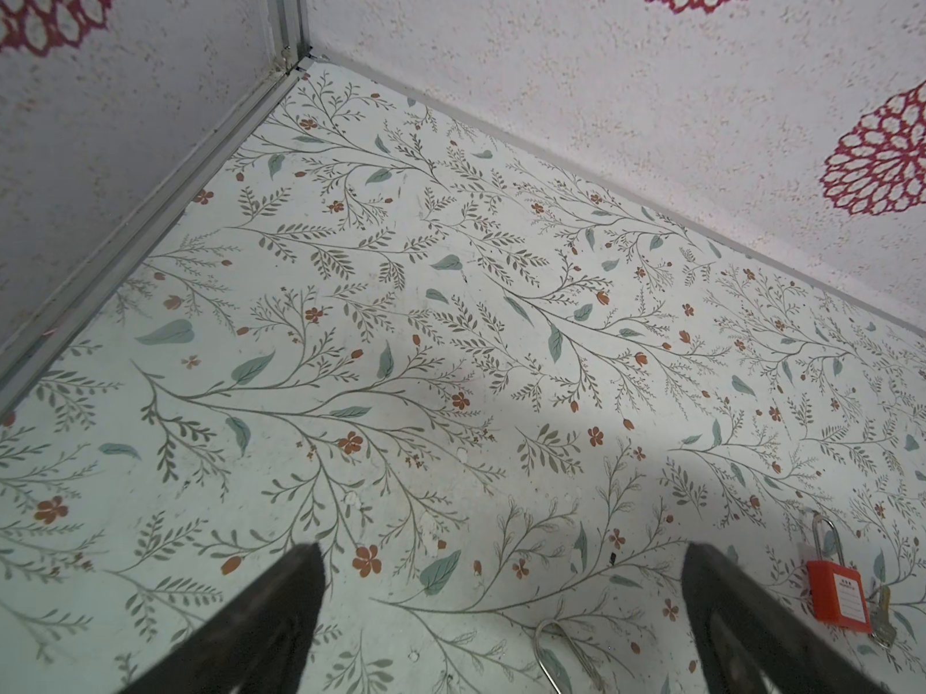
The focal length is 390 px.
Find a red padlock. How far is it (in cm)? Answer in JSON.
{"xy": [834, 582], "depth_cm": 34.2}
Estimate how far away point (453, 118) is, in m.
0.490
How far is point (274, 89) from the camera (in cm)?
42.9
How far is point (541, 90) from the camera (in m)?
0.489
